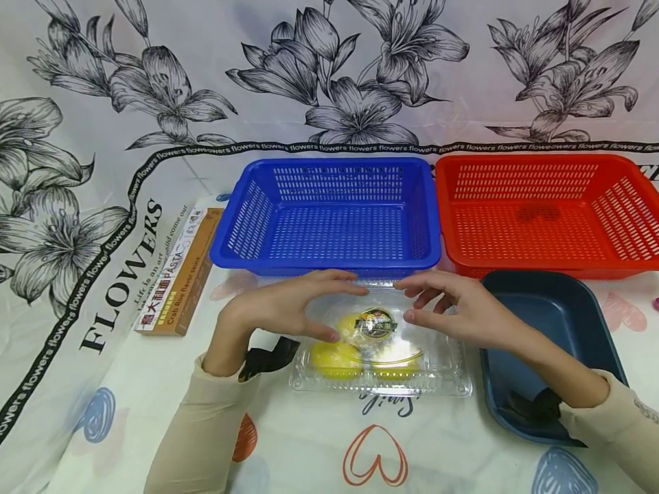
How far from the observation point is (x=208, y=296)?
0.583m

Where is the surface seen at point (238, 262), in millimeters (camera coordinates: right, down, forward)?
(-146, 28, 544)

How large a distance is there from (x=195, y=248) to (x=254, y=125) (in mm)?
263

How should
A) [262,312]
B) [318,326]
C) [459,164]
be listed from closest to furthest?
[262,312] → [318,326] → [459,164]

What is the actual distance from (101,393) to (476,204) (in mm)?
717

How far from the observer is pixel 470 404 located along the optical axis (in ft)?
1.357

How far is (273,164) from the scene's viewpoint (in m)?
0.636

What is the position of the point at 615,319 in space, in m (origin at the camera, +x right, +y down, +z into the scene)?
(0.444, 0.126, 0.455)

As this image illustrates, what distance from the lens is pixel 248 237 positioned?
0.584 metres

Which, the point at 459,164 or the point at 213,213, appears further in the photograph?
the point at 213,213

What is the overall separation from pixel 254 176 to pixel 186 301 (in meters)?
0.273

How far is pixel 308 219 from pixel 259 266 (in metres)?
0.150

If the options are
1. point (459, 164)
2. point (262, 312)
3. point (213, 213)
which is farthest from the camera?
point (213, 213)

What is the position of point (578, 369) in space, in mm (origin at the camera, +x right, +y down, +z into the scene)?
(232, 127, 277)

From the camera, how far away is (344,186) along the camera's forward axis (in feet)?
2.119

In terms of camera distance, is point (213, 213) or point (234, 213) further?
point (213, 213)

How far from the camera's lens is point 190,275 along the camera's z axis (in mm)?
572

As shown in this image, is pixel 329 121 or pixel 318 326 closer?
pixel 318 326

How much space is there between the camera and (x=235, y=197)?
568 millimetres

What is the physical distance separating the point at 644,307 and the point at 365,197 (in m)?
0.516

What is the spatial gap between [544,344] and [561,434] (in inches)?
4.74

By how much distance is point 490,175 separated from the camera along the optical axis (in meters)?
0.594

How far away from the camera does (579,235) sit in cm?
54.9
